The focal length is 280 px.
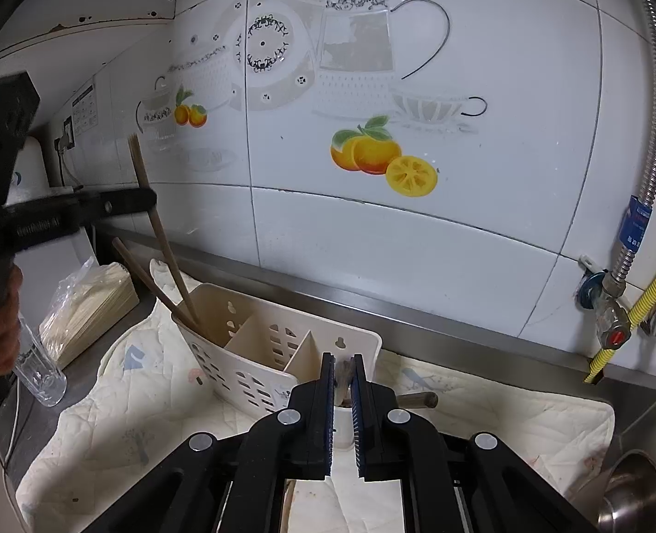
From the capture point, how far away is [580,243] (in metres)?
0.183

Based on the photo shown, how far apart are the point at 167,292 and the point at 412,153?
42.2 cm

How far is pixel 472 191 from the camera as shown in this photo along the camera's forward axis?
0.216 meters

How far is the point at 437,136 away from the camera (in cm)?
20.6

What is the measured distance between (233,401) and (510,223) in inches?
13.59

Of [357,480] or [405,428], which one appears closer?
[405,428]

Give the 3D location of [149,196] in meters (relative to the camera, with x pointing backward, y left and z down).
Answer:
(-0.168, 0.125, -0.052)

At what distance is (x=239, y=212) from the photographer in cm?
33.9

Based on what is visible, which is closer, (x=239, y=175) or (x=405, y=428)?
(x=405, y=428)

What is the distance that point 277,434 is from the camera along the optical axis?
0.068 meters

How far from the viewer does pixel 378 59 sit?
0.189 meters

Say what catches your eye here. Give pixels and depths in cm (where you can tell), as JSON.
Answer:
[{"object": "white quilted cloth", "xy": [501, 420], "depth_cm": 26.0}, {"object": "short brown wooden-handled utensil", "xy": [345, 377]}, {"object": "cream perforated plastic utensil caddy", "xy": [266, 347], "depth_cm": 29.7}]

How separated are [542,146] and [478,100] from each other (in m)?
0.064

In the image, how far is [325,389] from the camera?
0.093 meters

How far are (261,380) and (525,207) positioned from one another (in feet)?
0.885

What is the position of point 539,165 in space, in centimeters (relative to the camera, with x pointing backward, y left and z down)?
(-17.5, -17.2, -8.8)

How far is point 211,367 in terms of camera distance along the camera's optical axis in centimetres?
26.4

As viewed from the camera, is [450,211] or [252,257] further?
[252,257]
